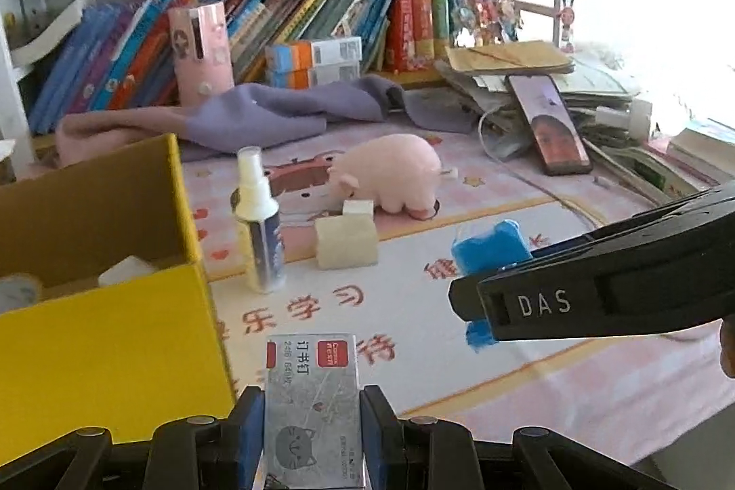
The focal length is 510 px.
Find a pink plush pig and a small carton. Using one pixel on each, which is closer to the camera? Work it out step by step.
Pink plush pig: at (391, 170), depth ≈ 46.7 cm
Small carton: at (313, 448), depth ≈ 12.6 cm
Comparison: 12.6 < 46.7
Closer: small carton
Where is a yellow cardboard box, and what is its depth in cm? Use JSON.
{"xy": [129, 357], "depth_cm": 25.2}
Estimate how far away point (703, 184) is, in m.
0.443
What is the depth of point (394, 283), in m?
0.409
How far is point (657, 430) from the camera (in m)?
0.267
